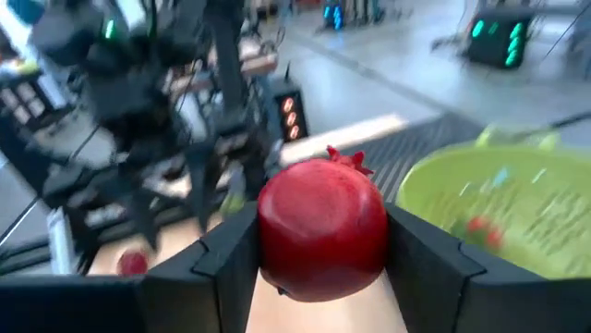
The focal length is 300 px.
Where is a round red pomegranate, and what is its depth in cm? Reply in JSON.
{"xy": [323, 220], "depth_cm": 9.0}
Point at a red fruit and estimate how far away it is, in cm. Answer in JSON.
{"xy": [132, 264], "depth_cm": 50.0}
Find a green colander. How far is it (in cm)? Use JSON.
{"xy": [518, 184], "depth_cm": 25.1}
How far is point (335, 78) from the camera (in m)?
3.663
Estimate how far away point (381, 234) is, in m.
0.092
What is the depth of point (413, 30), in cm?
459.6
